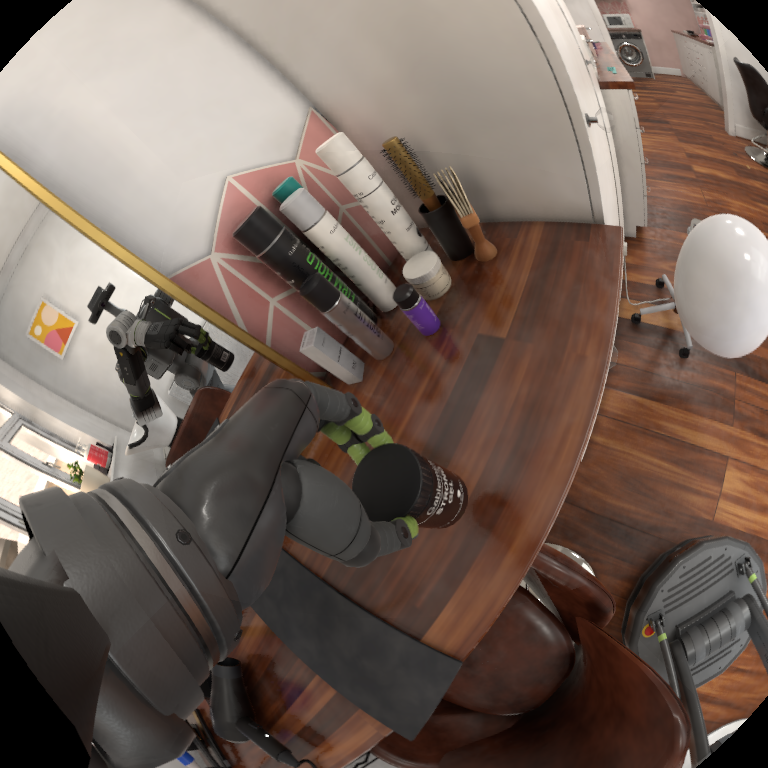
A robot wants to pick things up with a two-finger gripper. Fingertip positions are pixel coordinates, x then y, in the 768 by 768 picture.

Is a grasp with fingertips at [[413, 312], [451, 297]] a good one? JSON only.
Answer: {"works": false, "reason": "finger_hits_object"}

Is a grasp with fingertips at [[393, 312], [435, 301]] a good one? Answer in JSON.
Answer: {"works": true}

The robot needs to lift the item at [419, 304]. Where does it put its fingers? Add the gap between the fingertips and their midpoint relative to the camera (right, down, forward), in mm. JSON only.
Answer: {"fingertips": [[398, 318], [429, 293]], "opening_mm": 56, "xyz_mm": [42, -109, 405]}

